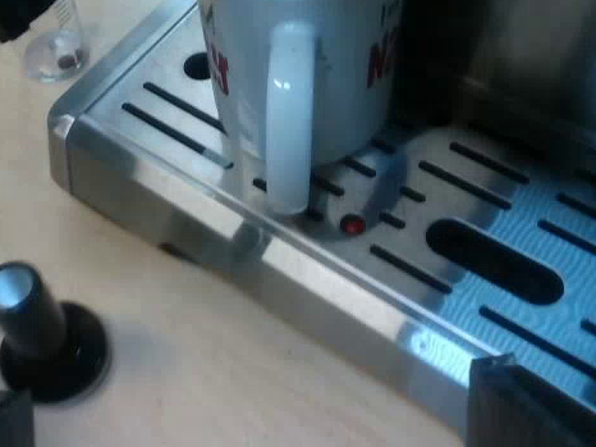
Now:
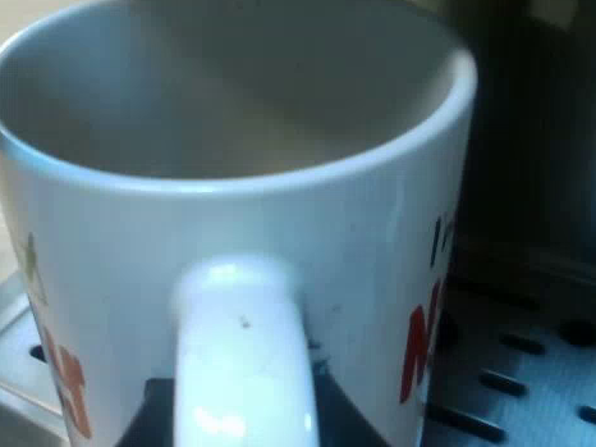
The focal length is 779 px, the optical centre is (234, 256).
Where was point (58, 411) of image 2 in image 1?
[136, 142]
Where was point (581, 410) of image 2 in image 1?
[420, 162]
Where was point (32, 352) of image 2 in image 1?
[122, 106]
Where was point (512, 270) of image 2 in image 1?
[414, 76]
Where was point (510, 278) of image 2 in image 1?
[412, 81]
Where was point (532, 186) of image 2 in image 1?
[431, 23]
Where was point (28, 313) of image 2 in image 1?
[119, 82]
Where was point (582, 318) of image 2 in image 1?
[444, 110]
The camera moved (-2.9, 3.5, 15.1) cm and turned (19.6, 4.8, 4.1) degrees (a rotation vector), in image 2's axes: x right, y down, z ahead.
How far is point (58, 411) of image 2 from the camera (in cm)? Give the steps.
In image 1: (136, 142)
Lens distortion: small
Corrected for the turn = (136, 142) rotated by (-19.6, -4.8, -4.1) degrees = (68, 422)
Shift in y = 422 - 411 = 11 px
Pixels from centre = 422 - 256 = 166 px
Depth = (focal length * move down - pixels from centre * move ahead) / shift = (779 * 3.5 - 166 * 15.1) / 11 = (2726.5 - 2506.6) / 11 = 219.9 / 11 = 20.0 cm
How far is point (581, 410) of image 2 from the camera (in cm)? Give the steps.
In image 1: (420, 162)
Lens distortion: small
Corrected for the turn = (420, 162) rotated by (-19.6, -4.8, -4.1) degrees = (356, 420)
Shift in x = 356 - 581 = -225 px
Pixels from centre = 356 - 234 = 122 px
Depth = (focal length * move right - pixels from centre * move ahead) / shift = (779 * (-2.9) - 122 * 15.1) / (-225) = (-2259.1 - 1842.2) / (-225) = -4101.3 / (-225) = 18.2 cm
